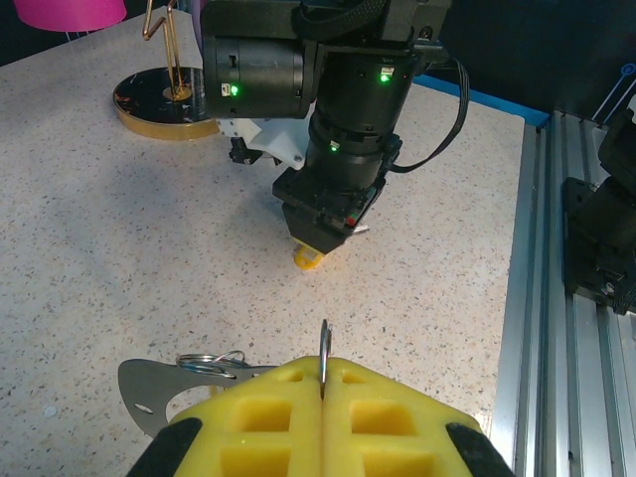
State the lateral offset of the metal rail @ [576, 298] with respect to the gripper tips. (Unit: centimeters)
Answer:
right 24.8 cm
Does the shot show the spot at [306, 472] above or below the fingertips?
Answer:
below
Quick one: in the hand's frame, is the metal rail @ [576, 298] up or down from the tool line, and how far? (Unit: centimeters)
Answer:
down 15.1 cm
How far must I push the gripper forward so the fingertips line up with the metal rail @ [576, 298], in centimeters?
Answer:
24.5 cm
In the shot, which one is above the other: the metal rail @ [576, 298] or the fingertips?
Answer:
the metal rail @ [576, 298]
